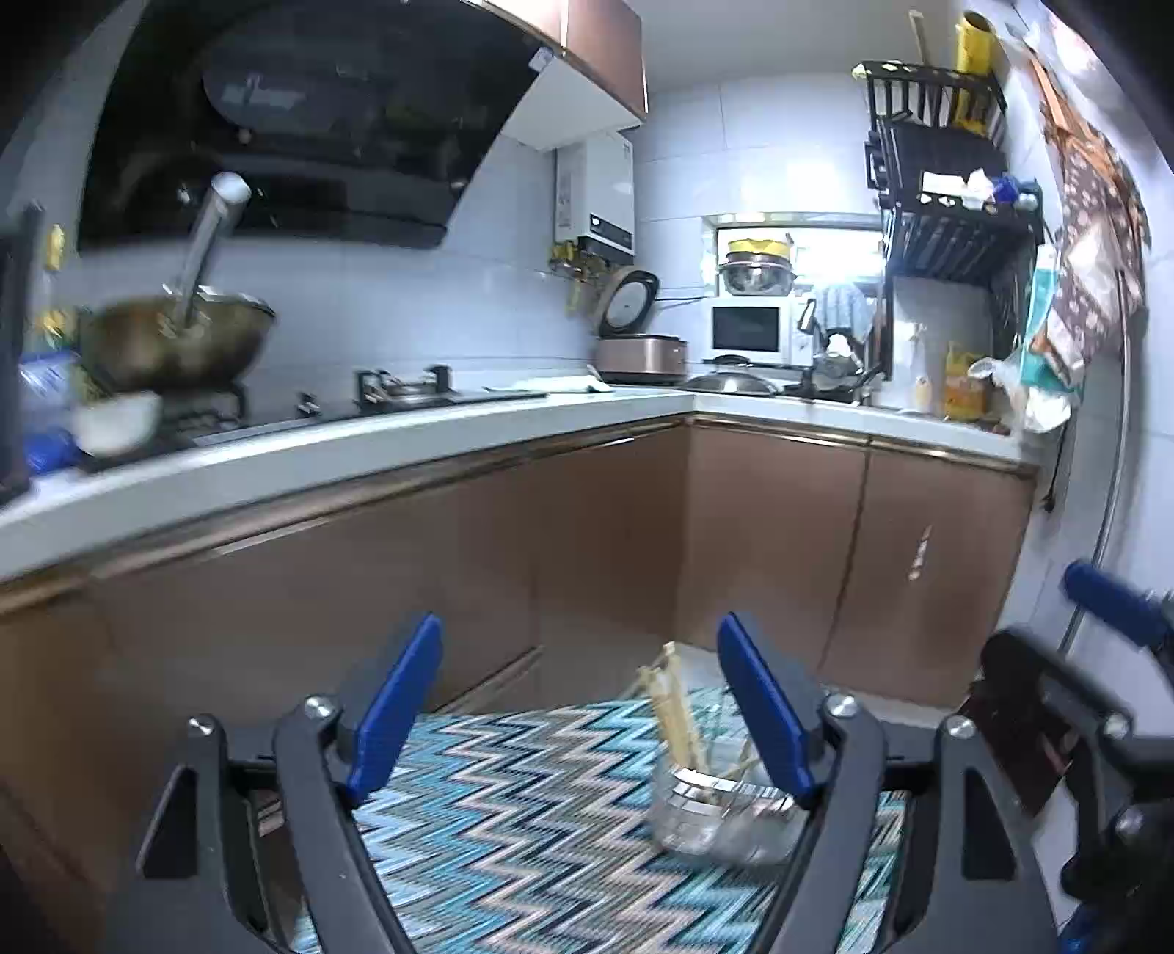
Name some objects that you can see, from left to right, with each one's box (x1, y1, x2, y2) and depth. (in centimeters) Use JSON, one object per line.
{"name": "white water heater", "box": [555, 132, 635, 265], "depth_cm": 130.3}
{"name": "stainless steel pot", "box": [594, 335, 687, 385], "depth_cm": 145.8}
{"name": "rice cooker", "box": [594, 266, 687, 385], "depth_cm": 147.4}
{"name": "white microwave", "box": [703, 295, 812, 366], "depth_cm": 142.1}
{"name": "stainless steel pot", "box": [718, 252, 795, 296], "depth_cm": 140.8}

